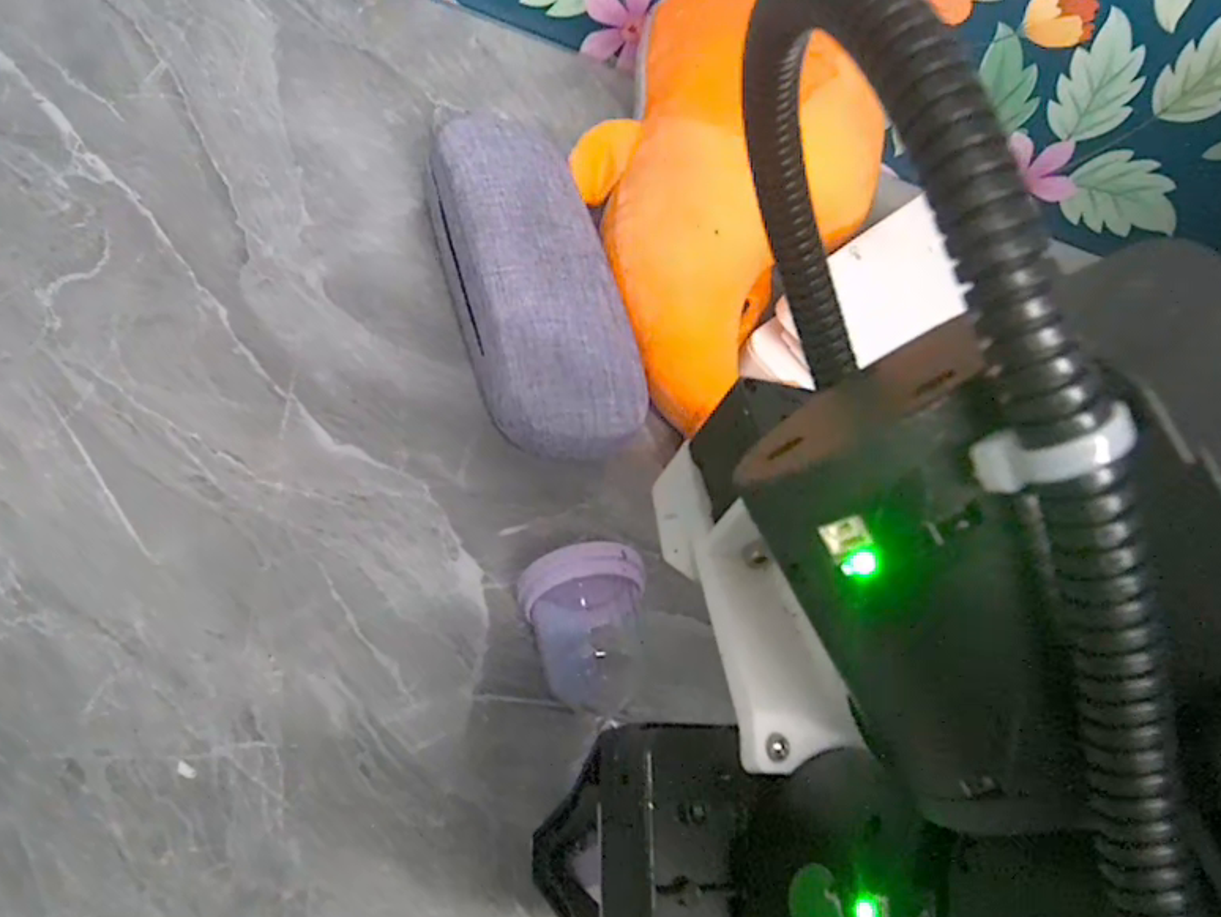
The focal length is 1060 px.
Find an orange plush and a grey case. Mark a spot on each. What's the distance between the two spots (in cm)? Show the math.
Orange plush: at (668, 163), depth ≈ 43.2 cm
Grey case: at (541, 314), depth ≈ 39.4 cm
Gap across the image ≈ 8.3 cm
Depth gap = 43.2 - 39.4 = 3.8 cm
Total distance = √(gap across the image² + depth gap²) = √(8.3² + 3.8²) = 9.1 cm
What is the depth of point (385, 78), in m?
0.49
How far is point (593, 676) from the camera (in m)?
0.35
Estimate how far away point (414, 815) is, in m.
0.32
